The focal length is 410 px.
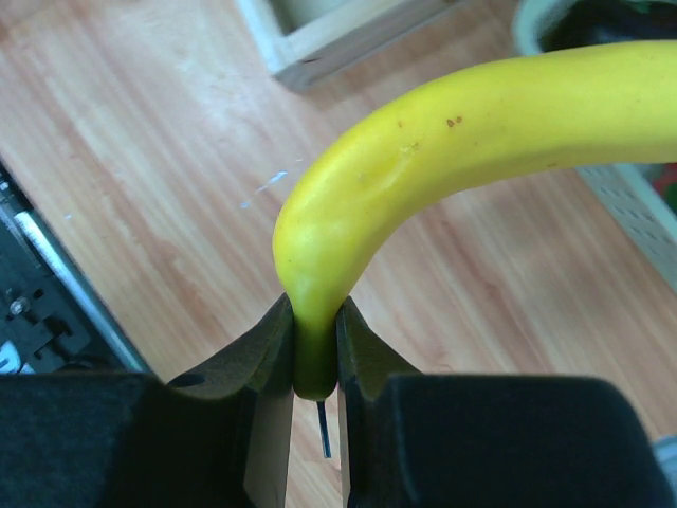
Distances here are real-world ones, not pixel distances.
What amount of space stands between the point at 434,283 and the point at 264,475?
0.224 m

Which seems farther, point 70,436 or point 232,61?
point 232,61

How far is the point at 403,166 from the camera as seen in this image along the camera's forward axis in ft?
0.352

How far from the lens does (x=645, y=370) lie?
269 mm

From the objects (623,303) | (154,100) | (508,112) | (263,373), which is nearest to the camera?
(263,373)

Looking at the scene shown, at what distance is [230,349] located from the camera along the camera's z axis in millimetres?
93

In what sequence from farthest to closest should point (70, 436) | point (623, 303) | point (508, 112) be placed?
point (623, 303) → point (508, 112) → point (70, 436)

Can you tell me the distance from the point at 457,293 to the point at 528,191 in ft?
0.264

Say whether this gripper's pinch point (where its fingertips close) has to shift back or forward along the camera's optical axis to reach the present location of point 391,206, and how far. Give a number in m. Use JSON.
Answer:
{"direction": "back", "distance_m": 0.037}

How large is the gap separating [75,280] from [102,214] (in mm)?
63

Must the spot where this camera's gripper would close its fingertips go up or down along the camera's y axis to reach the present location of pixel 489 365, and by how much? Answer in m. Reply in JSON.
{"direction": "down", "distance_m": 0.060}

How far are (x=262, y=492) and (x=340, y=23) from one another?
0.703 ft

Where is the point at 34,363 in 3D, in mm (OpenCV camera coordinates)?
(-256, 95, 345)

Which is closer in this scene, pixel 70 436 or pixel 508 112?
pixel 70 436

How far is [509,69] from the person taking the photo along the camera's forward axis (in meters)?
0.105

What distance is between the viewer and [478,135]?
104 mm

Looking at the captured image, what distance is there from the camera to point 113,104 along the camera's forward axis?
0.298m

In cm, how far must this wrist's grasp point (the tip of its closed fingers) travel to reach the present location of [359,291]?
14.5

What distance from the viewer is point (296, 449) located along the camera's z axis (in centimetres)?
32.4

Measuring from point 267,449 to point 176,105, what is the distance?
10.83 inches

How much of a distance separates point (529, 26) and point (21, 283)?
0.401 meters

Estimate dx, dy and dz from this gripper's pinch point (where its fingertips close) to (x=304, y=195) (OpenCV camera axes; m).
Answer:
(-0.002, -0.035, -0.033)

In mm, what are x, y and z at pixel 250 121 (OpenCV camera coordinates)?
(-59, -90, 283)

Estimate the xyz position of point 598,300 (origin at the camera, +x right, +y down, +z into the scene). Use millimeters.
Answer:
(171, 32, 266)

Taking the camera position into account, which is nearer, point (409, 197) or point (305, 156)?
point (409, 197)

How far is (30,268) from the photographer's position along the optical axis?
0.336 meters

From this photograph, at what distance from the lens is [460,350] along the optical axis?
288mm
